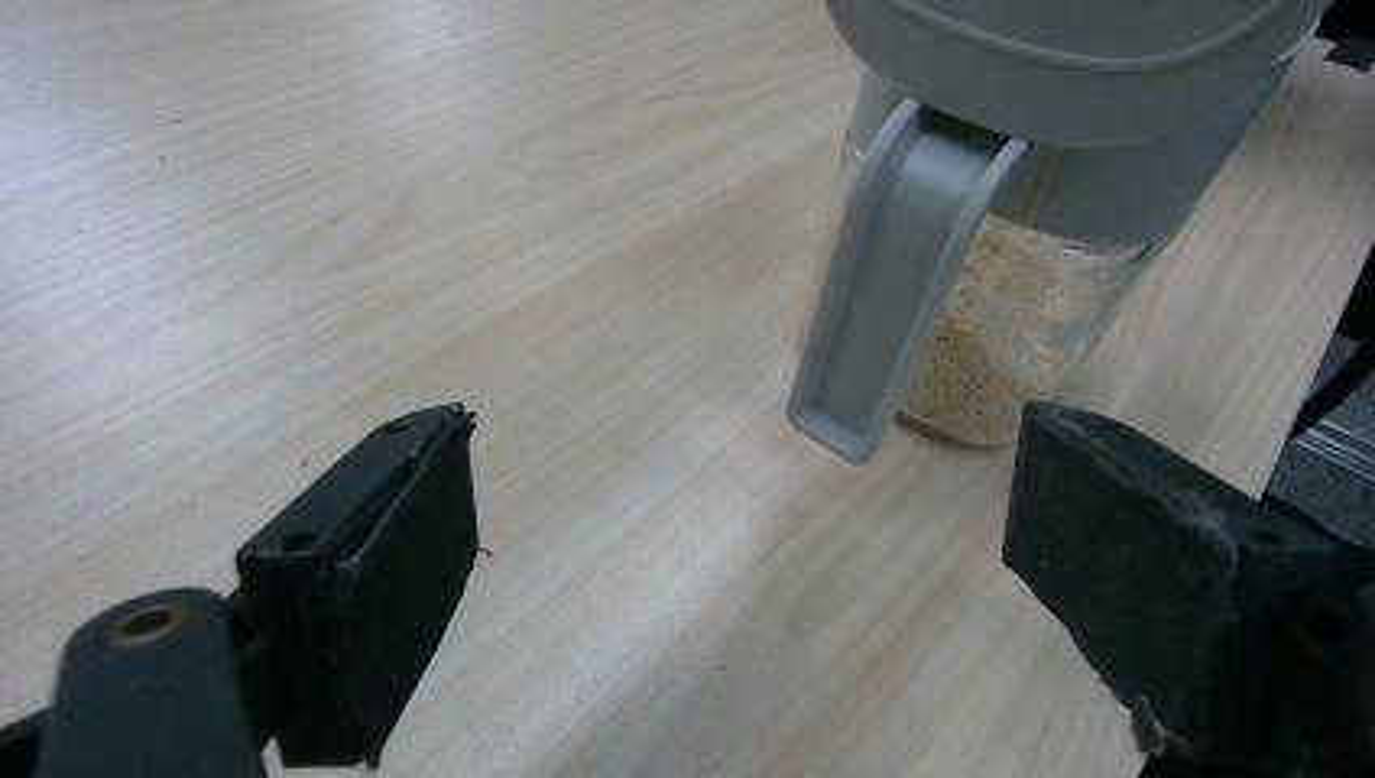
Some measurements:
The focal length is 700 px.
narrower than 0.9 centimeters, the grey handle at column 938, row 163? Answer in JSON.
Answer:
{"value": false}
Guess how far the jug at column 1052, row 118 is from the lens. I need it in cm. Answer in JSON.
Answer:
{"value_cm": 11}
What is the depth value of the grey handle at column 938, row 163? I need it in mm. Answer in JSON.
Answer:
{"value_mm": 120}
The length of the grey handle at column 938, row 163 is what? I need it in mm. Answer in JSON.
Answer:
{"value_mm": 69}
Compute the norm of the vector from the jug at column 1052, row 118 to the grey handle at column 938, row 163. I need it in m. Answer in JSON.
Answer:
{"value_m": 0.02}
